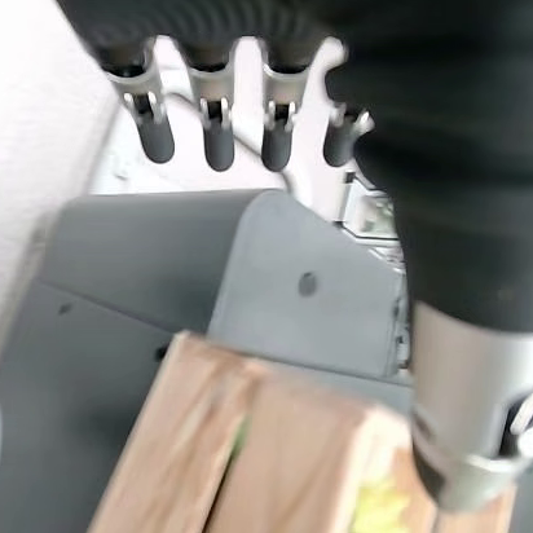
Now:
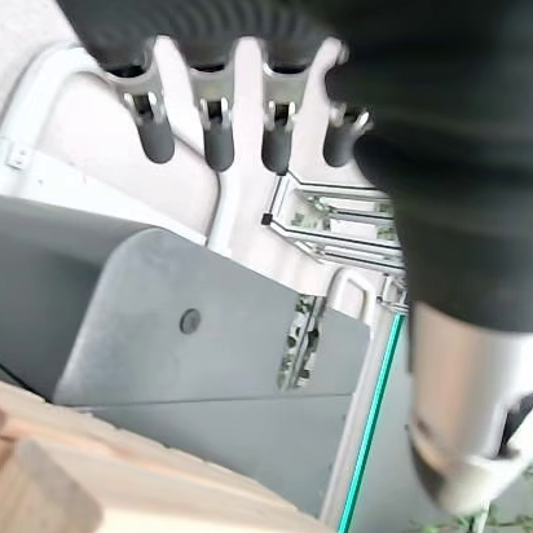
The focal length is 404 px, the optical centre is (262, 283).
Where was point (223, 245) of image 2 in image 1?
hidden
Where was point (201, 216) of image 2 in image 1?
hidden
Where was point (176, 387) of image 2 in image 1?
[299, 348]
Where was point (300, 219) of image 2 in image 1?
[370, 226]
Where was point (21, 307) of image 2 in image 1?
[156, 274]
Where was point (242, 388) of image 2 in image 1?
[355, 361]
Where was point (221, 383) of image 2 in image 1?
[337, 352]
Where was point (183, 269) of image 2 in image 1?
[302, 231]
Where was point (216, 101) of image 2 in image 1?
on the gripper
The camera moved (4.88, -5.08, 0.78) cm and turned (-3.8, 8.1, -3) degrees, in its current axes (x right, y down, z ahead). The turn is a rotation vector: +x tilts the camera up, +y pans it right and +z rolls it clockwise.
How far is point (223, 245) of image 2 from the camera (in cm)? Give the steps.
Same point in image 1: hidden, so can't triangulate
Depth ≈ 93.0 cm
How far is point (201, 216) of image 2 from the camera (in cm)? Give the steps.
Same point in image 1: hidden, so can't triangulate
Depth ≈ 89.2 cm
